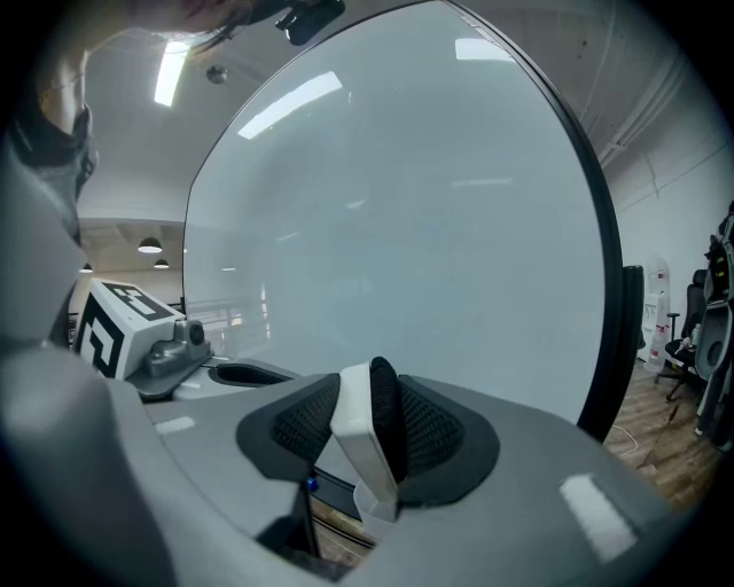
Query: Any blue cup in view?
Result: Nope.
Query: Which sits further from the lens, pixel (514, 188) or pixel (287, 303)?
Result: pixel (287, 303)
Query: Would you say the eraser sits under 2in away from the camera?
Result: Nope.
